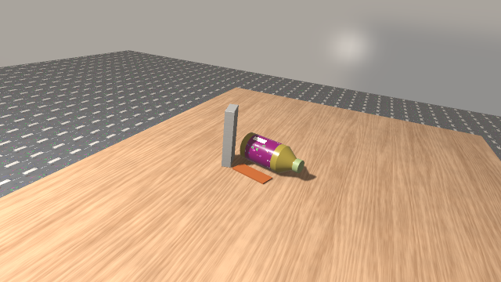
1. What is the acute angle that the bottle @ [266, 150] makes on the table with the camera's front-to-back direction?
54 deg
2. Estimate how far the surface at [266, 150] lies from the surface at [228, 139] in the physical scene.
3 in
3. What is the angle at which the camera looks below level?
24 deg
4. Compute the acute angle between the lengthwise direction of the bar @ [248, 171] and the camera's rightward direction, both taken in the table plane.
39 deg
